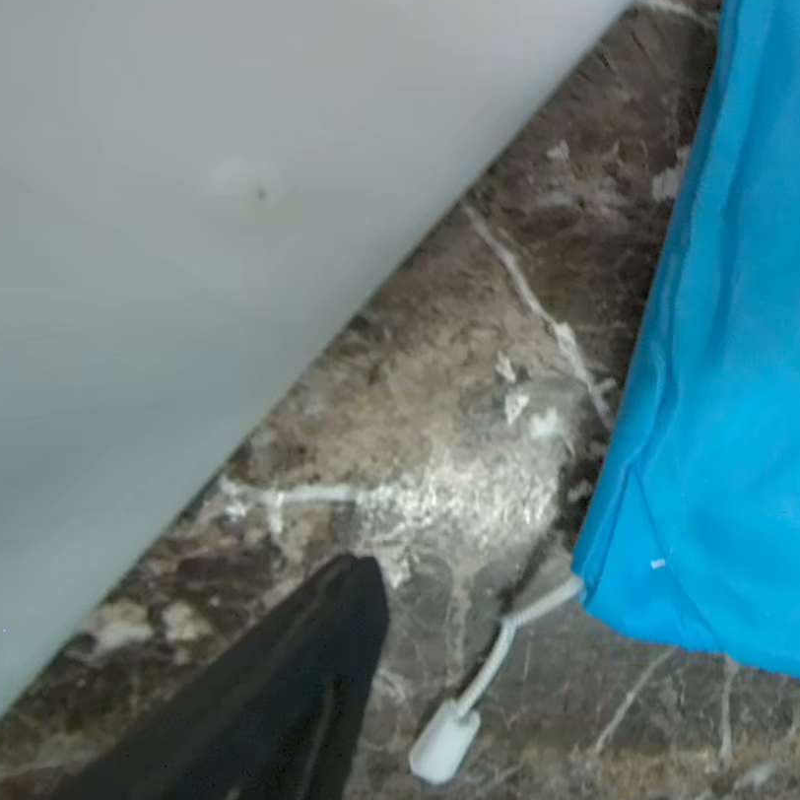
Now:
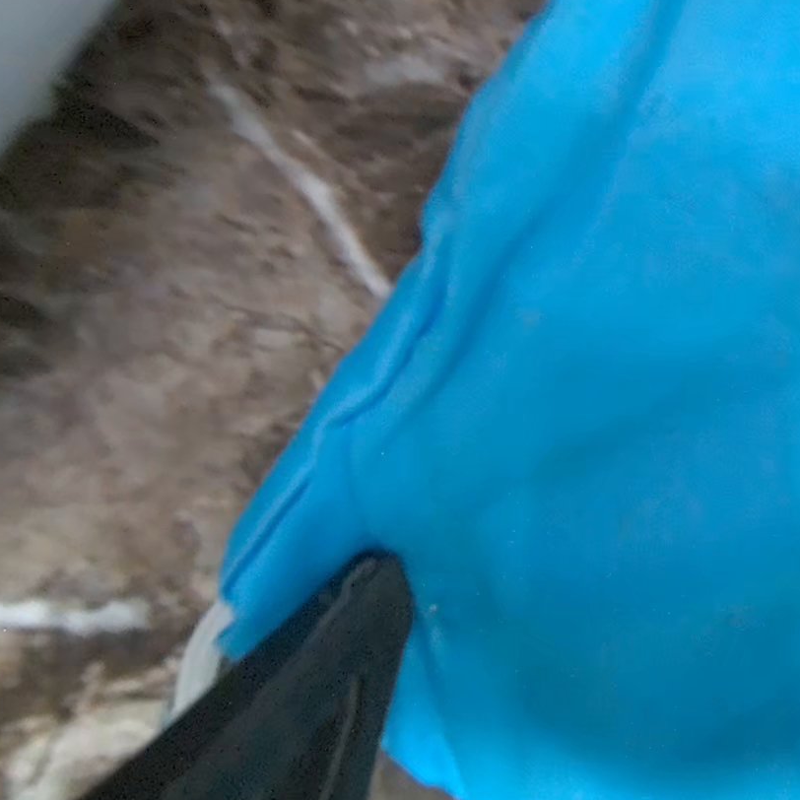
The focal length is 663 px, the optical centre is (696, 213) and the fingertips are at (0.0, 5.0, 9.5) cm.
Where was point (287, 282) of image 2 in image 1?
[490, 304]
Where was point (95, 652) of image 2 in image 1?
[368, 516]
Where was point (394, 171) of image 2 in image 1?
[545, 248]
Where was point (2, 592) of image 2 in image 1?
[325, 479]
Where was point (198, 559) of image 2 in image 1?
[429, 458]
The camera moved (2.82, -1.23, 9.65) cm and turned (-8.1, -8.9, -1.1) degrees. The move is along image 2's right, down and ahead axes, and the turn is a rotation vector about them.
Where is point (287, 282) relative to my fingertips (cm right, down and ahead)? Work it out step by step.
In image 1: (490, 304)
Lens distortion: small
Corrected for the turn = (490, 304) rotated by (8.1, 8.9, 1.1) degrees = (599, 205)
Disparity in x = 599 - 287 = 312 px
Pixels from centre = 599 - 696 = -97 px
Depth = (focal length * move right - pixels from centre * move ahead) / disparity = (663 * 2.82 - (-97) * 9.65) / 312 = (1869.66 - (-936.05)) / 312 = 2805.71 / 312 = 9.0 cm
Right of the camera = (x - centre x) * depth / focal length = (287 - 696) * 9.0 / 663 = -5.6 cm
Down from the camera = (y - centre y) * depth / focal length = (282 - 213) * 9.0 / 663 = 0.9 cm
Offset = (right, down, depth) - fingertips = (-5.6, 0.9, 9.0) - (0.0, 5.0, 9.5) = (-5.6, -4.1, -0.5) cm
Would closing now pinch that exact spot? no
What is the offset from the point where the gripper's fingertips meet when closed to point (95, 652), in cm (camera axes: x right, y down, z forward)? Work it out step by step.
In image 1: (368, 516)
Lens distortion: small
Corrected for the turn = (368, 516) rotated by (8.1, 8.9, 1.1) degrees = (496, 390)
Disparity in x = 496 - 95 = 401 px
Pixels from centre = 496 - 696 = -200 px
Depth = (focal length * move right - pixels from centre * move ahead) / disparity = (663 * 2.82 - (-200) * 9.65) / 401 = (1869.66 - (-1930)) / 401 = 3799.66 / 401 = 9.5 cm
Right of the camera: about -8.6 cm
Down from the camera: about 5.9 cm
Offset = (right, down, depth) - fingertips = (-8.6, 5.9, 9.5) - (0.0, 5.0, 9.5) = (-8.6, 0.9, 0.0) cm
Would closing now pinch that exact spot? no
